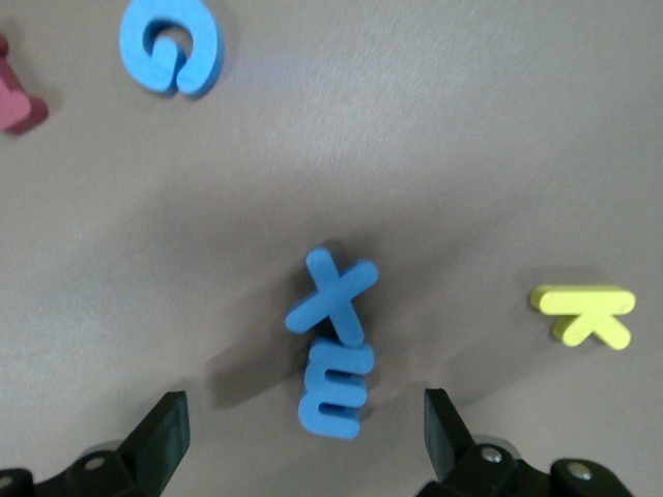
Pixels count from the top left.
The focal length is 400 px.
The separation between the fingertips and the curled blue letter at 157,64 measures 13.3cm.
